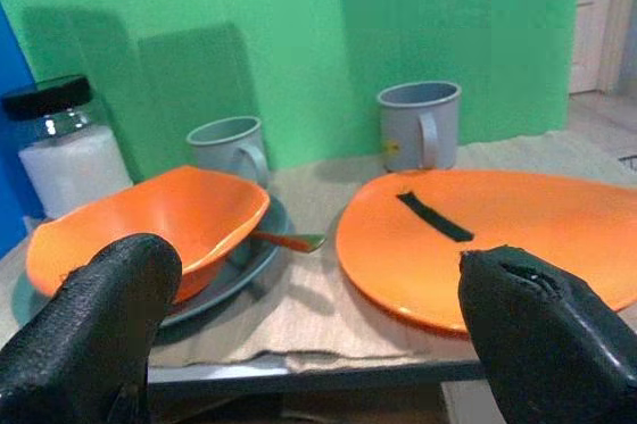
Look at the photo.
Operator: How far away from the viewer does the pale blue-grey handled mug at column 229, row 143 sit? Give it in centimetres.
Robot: It's about 46.7 cm away.
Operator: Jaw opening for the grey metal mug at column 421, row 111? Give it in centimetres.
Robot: Probably around 7.8 cm.
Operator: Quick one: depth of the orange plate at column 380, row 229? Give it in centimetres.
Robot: Estimated at 39.5 cm.
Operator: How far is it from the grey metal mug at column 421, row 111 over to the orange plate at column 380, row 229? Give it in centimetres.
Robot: Somewhere around 13.5 cm.
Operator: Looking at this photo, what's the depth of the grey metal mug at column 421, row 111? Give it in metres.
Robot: I'd estimate 0.446 m.
